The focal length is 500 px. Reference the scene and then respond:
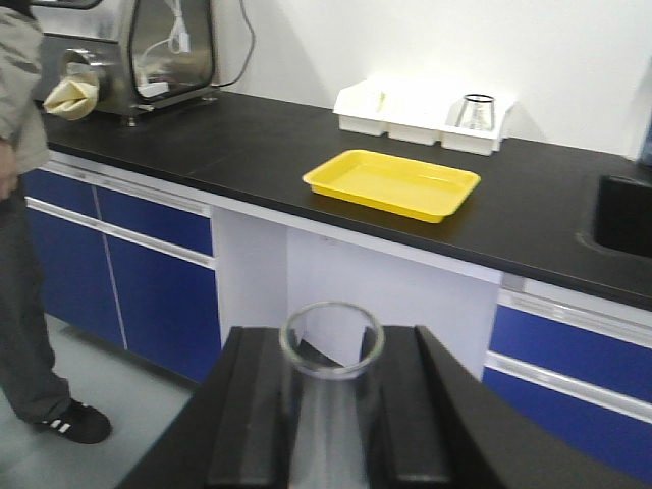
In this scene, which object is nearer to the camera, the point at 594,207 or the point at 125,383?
the point at 594,207

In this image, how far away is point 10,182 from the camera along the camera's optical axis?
1.013 metres

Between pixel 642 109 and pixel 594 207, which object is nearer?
pixel 594 207

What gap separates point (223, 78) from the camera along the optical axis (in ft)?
6.261

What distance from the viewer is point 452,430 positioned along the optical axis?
0.081 m

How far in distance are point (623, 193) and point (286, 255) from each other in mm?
940

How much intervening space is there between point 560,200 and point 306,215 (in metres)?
0.557

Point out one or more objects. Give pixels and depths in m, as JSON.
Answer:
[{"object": "person", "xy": [20, 204], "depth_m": 1.216}]

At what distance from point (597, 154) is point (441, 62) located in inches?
20.14

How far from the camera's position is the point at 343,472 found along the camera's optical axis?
3.66 inches

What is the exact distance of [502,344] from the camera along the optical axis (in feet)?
3.148

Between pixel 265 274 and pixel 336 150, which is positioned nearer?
pixel 336 150

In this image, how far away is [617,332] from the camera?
0.850 metres

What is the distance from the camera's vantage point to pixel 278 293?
1618 millimetres

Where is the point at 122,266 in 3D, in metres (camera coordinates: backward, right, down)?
(-1.455, -0.586, 0.110)

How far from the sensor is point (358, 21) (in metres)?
1.591

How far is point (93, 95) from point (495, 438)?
154.8cm

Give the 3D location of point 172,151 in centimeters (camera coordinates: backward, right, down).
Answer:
(-130.5, -39.7, -20.0)
